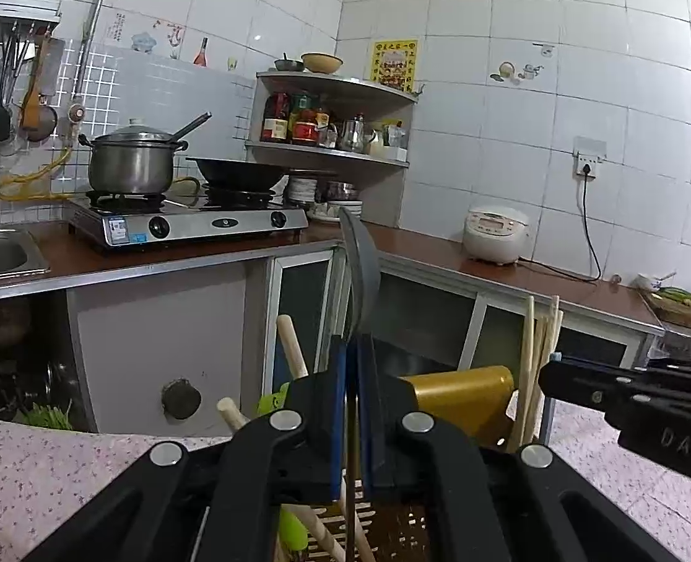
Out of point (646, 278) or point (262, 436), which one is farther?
point (646, 278)

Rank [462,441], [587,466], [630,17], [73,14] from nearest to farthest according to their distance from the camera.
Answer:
[462,441]
[587,466]
[73,14]
[630,17]

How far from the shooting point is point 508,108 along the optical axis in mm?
1452

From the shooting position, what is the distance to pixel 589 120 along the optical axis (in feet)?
4.142

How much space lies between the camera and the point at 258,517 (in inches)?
2.22

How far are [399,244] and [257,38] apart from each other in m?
1.118

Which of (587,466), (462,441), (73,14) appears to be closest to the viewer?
(462,441)

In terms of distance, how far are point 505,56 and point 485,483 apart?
1.832 meters

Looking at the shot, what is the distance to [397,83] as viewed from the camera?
1712 mm

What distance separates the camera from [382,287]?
1315mm

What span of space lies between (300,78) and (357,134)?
360 millimetres

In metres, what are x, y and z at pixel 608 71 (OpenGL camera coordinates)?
(1.129, 0.866, -1.156)

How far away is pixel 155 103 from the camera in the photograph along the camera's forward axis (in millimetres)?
1167

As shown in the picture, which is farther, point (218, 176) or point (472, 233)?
point (472, 233)

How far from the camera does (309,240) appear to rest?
1.248 m

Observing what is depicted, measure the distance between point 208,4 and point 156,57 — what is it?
0.339 m

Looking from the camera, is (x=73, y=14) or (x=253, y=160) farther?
(x=253, y=160)

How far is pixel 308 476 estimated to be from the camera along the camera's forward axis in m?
0.071

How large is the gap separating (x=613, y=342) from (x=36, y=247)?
1.528 meters

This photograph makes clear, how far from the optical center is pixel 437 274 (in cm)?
116.4

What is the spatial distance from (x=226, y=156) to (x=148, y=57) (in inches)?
22.54

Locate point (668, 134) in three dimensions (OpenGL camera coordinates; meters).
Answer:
(1.344, 0.575, -1.070)

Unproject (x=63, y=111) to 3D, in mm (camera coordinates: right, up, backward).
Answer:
(-896, 512, -874)
